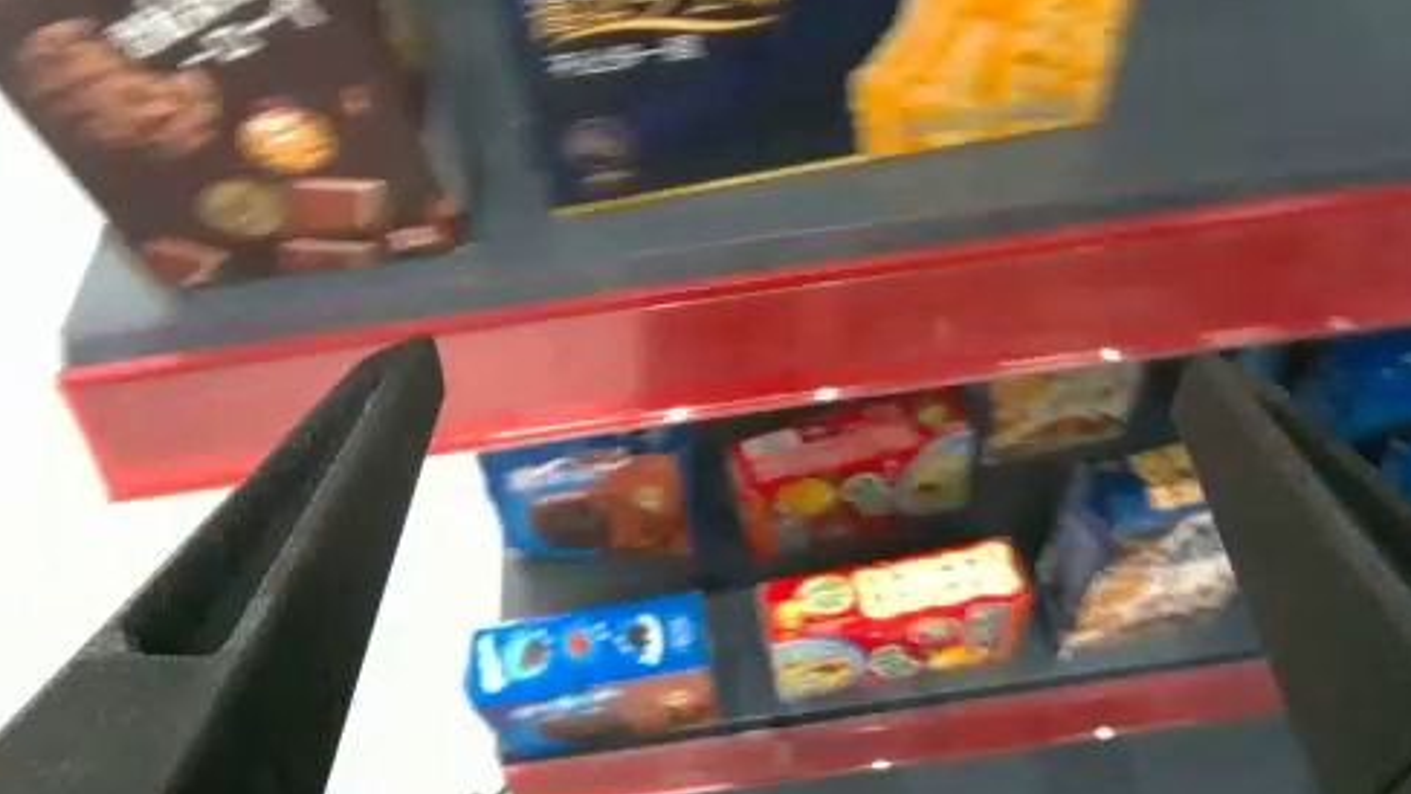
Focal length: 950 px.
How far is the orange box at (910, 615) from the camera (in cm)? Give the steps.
Real size: about 14.1 cm
Endpoints: (772, 642), (1031, 593)
Apparent size = sqrt((1031 - 772)^2 + (642 - 593)^2) = 264 px
Distance = focal length * real size / apparent size = 950 * 14.1 / 264 = 50.7 cm
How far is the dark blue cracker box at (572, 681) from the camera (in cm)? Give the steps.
Real size: about 12.7 cm
Endpoints: (472, 698), (709, 658)
Apparent size = sqrt((709 - 472)^2 + (698 - 658)^2) = 240 px
Distance = focal length * real size / apparent size = 950 * 12.7 / 240 = 50.3 cm
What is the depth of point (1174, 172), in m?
0.245
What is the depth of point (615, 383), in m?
0.252
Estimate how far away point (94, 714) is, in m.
0.071
